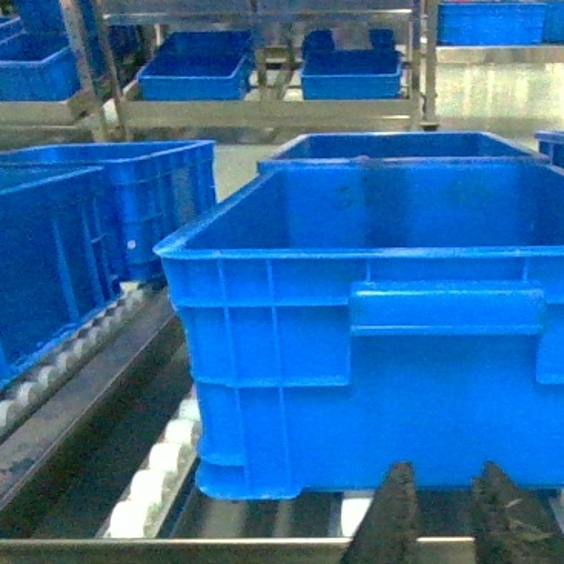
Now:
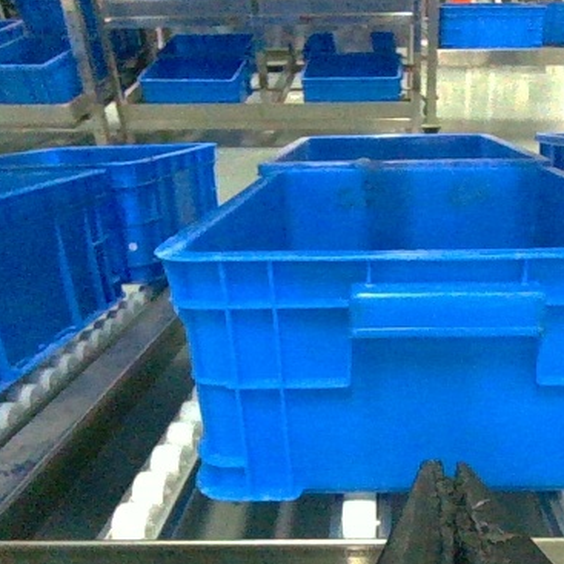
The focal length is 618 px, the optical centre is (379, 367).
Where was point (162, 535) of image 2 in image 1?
[161, 534]
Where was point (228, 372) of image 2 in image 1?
[227, 370]
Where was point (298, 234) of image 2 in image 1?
[297, 231]
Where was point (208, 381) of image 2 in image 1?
[207, 380]
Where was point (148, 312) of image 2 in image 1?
[146, 310]
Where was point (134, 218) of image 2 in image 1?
[132, 216]
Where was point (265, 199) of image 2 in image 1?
[263, 196]
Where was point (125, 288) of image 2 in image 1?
[123, 286]
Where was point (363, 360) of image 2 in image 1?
[363, 358]
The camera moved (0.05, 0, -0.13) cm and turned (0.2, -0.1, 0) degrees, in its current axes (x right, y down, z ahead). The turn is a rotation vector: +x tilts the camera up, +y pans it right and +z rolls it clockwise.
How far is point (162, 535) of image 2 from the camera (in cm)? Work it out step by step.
In image 1: (161, 534)
Lens distortion: small
Corrected for the turn = (161, 534) rotated by (-0.2, 0.1, 0) degrees = (162, 536)
Shift in y = 536 - 535 = 1 px, too small to triangulate
Depth ~ 40.8 cm
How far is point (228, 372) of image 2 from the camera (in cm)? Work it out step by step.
In image 1: (227, 370)
Lens distortion: small
Corrected for the turn = (227, 370) rotated by (-0.2, 0.1, 0) degrees = (228, 372)
Shift in x = 228 - 228 = 0 px, too small to triangulate
Depth ~ 36.1 cm
